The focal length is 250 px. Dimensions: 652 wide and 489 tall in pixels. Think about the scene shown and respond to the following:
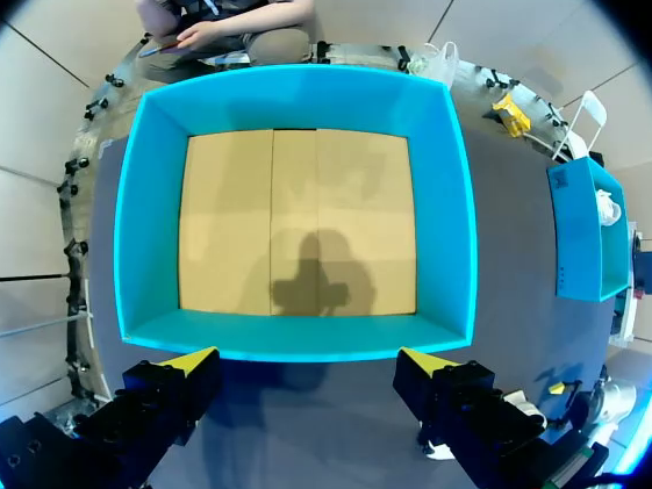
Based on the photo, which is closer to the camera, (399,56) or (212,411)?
(212,411)

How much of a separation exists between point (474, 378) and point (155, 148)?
1.216ft

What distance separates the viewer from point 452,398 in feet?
0.181

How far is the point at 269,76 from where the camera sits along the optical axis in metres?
0.224

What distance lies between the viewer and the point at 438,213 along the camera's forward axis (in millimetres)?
282

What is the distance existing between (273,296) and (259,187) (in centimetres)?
15.6

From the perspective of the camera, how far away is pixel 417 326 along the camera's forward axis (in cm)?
27.0

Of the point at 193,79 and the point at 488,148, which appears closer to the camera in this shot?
the point at 193,79

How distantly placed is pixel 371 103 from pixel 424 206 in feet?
0.509

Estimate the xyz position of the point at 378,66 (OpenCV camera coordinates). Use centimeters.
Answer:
(35.1, -113.9, 124.8)

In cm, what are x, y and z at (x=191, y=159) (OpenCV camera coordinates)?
(-21.0, -13.8, 33.1)

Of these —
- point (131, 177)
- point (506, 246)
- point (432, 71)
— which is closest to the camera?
point (131, 177)

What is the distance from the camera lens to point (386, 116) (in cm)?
30.7

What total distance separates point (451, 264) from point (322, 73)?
0.838 feet

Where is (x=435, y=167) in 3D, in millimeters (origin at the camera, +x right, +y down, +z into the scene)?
(140, -99, 282)

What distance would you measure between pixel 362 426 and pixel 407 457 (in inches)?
5.97

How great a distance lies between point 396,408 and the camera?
13.25 inches

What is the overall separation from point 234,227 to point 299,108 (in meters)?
0.189

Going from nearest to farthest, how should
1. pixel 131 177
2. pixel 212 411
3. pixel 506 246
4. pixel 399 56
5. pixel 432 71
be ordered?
pixel 131 177 → pixel 212 411 → pixel 506 246 → pixel 432 71 → pixel 399 56

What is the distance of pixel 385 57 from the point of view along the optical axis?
49.13 inches

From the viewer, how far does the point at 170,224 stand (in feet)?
0.986

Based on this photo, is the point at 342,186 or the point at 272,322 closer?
the point at 272,322

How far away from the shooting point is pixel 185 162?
33.0 cm
